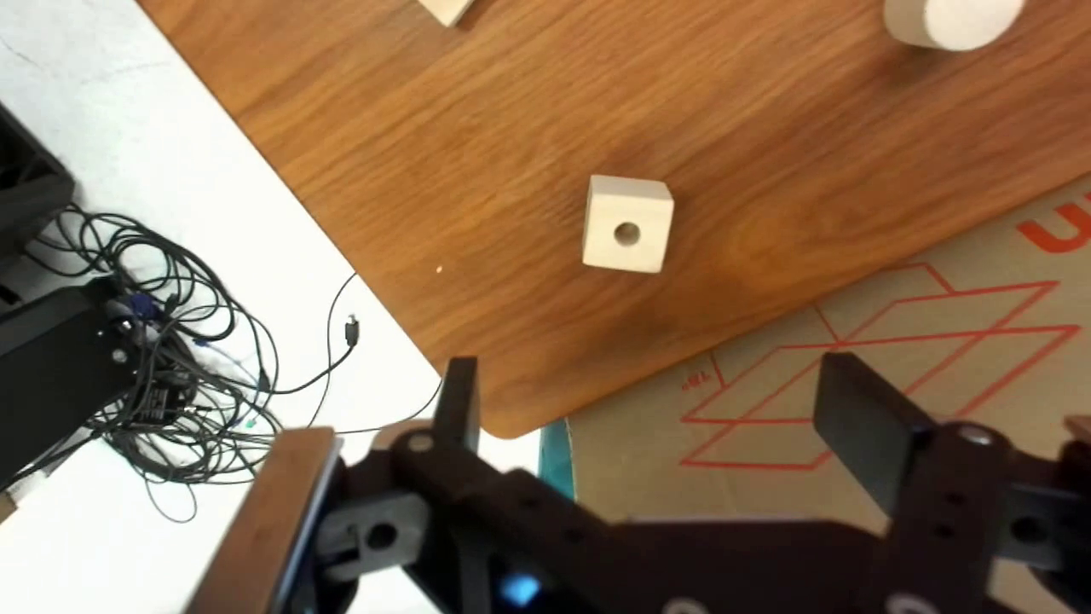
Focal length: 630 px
1. Teleop here, how wide is the block located at (631, 203) so I can set the jaws?
A. 0.049 m B. 0.032 m
B.
2. Guess how far the block located at (631, 203) is from the lens.
A. 0.110 m B. 0.236 m
B.
